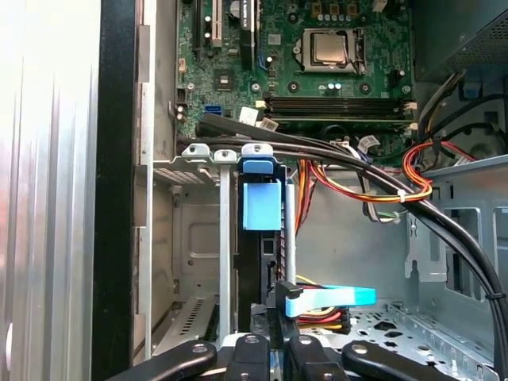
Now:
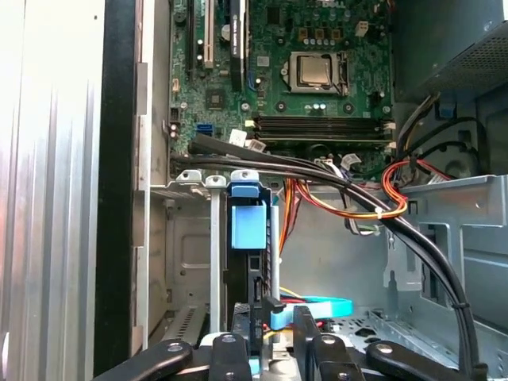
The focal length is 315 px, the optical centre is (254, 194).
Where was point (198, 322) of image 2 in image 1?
[206, 314]
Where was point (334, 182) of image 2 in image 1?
[352, 164]
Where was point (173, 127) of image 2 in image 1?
[180, 109]
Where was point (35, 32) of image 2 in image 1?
[36, 13]
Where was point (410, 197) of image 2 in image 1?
[434, 181]
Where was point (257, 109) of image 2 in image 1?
[268, 89]
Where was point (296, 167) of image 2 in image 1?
[311, 147]
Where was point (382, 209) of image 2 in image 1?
[405, 192]
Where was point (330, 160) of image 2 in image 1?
[346, 143]
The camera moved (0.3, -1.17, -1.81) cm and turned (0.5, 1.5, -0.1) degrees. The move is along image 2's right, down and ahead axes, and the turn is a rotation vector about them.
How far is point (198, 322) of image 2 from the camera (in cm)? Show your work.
Same point in image 1: (206, 314)
Lens distortion: small
Corrected for the turn = (206, 314) rotated by (-0.5, -1.5, 0.1) degrees = (197, 318)
Disparity in y = 318 − 322 = -4 px, too small to triangulate
Depth ≈ 27.3 cm
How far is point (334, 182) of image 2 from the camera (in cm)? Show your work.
Same point in image 1: (352, 164)
Lens distortion: small
Corrected for the turn = (352, 164) rotated by (-0.5, -1.5, 0.1) degrees = (343, 167)
Disparity in y = 167 − 182 = -15 px
Pixels from centre = 167 − 194 = -27 px
Depth = (focal length × move down − pixels from centre × move ahead) ÷ disparity = (315 × (-1.17) − (-27) × (-1.81)) ÷ (-15) = (-368.55 − 48.87) ÷ (-15) = -417.42 ÷ (-15) = 27.8 cm
